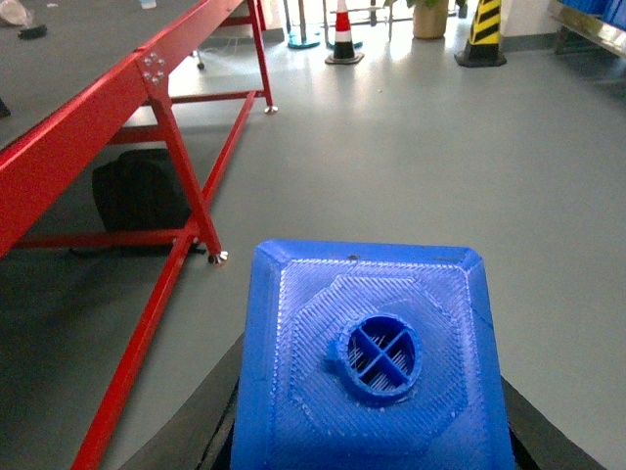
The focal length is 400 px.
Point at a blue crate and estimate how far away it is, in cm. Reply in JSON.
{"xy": [370, 371], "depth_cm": 6.2}
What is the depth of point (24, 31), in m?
1.21
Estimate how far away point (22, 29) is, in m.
1.21
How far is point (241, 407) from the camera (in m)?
0.06
